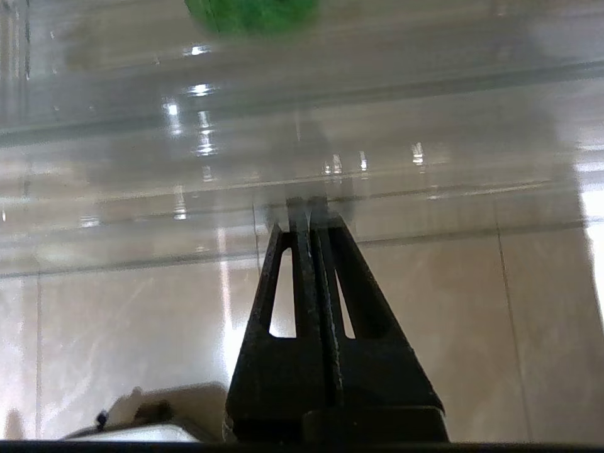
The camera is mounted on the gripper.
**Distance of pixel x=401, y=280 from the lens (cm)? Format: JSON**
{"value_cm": 105.2}

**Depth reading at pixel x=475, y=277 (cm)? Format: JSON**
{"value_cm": 104.6}

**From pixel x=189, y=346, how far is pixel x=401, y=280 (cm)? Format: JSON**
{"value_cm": 56.9}

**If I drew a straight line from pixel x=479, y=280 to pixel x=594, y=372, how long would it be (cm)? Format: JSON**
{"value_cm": 33.2}

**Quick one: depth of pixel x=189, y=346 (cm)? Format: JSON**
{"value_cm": 101.9}

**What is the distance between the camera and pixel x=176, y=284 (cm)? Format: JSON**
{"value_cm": 103.6}

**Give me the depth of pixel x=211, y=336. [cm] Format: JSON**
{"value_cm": 102.1}

